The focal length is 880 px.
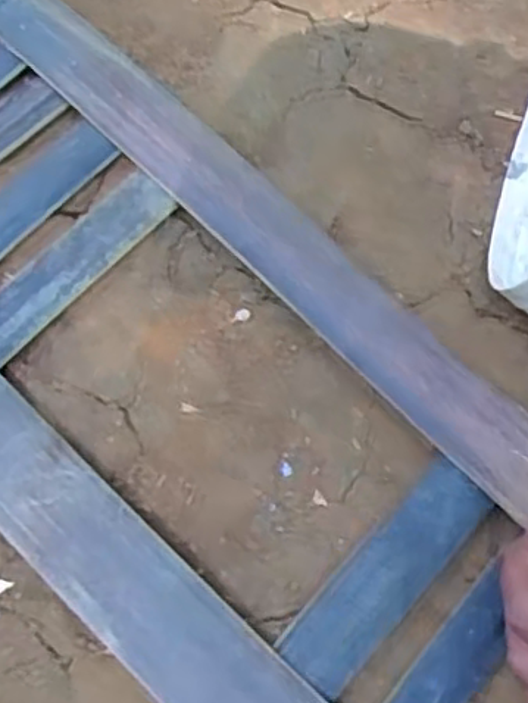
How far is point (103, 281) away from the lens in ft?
1.498

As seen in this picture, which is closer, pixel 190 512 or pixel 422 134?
pixel 190 512

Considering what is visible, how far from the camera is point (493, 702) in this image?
402 mm

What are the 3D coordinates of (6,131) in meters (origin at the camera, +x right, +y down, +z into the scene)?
(-0.138, -0.119, 0.477)

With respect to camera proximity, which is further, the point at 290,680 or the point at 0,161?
the point at 0,161

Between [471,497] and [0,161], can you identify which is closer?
[471,497]

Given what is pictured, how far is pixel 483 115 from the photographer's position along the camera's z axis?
0.480 metres

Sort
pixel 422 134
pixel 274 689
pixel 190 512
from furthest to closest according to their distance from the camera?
pixel 422 134, pixel 190 512, pixel 274 689

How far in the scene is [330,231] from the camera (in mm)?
455

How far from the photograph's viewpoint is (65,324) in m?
0.453

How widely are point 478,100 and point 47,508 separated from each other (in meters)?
0.310

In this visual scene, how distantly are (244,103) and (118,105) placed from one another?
0.069 m

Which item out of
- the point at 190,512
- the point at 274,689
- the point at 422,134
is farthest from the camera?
the point at 422,134

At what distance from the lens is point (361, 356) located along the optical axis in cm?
42.8

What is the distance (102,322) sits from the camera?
0.453 meters

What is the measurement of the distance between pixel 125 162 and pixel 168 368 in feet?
0.374

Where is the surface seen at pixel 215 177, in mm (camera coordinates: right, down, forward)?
(-25, -90, 453)

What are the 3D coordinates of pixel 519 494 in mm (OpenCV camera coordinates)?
(118, 66, 408)

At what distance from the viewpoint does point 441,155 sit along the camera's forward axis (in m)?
0.477

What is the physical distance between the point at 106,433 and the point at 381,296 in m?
0.151

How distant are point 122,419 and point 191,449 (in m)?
0.037

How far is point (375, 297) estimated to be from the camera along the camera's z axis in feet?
1.445

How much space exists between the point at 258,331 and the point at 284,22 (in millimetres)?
187
